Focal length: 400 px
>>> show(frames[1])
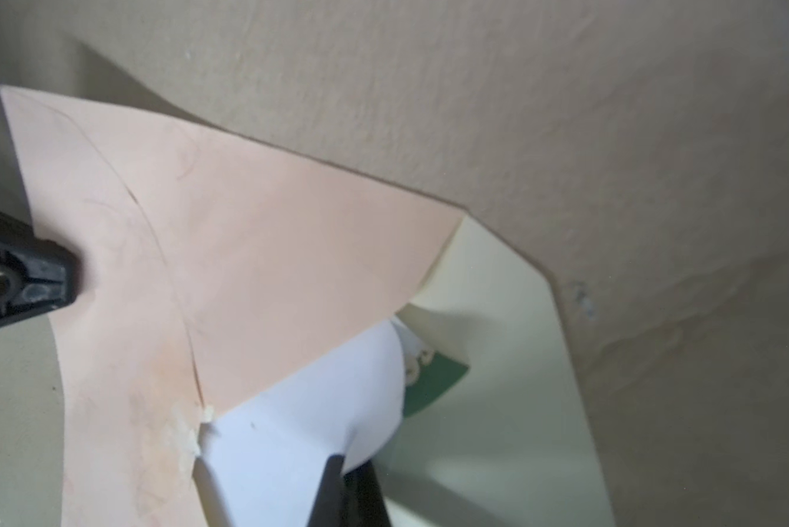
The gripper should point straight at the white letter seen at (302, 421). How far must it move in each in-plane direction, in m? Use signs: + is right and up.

-0.010, 0.009

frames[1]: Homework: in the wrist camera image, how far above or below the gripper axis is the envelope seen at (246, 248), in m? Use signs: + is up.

0.048

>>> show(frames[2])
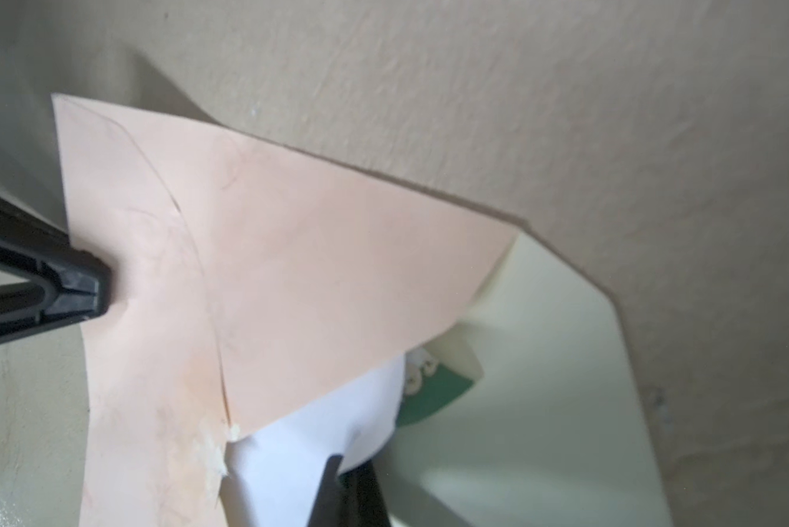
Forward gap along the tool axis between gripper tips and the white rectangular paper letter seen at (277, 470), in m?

0.009

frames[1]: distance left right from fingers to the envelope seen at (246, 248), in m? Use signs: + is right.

-0.022

